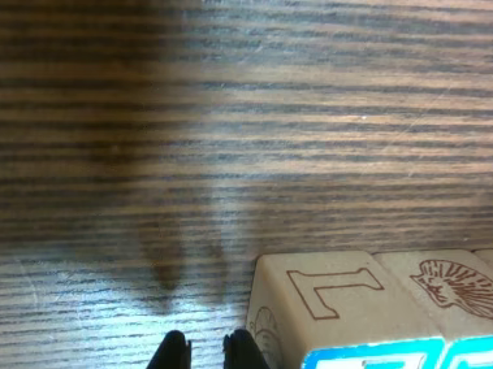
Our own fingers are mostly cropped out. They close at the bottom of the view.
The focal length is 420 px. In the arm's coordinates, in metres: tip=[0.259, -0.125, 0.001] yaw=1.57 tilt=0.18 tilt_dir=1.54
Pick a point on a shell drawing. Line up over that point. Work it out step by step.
Shell drawing: pixel (455, 286)
Spot straight below the gripper: (190, 315)
Error right in the picture ≈ 0.060 m
Error up in the picture ≈ 0.013 m
Picture right, in the arm's axes = (cos(yaw), sin(yaw)) = (cos(1.57), sin(1.57)) = (0.001, 1.000)
Picture up, in the arm's axes = (-sin(yaw), cos(yaw)) = (-1.000, 0.001)
Move = error right × picture right + error up × picture up = 0.060 × (0.001, 1.000) + 0.013 × (-1.000, 0.001) = (-0.013, 0.060) m
Goal = tip + move = (0.259, -0.125) + (-0.013, 0.060) = (0.246, -0.065) m
Distance to move = √((-0.013)² + 0.060²) = 0.061 m
Lined up before the move (within 0.02 m)? 0.061 ≥ 0.02, so no
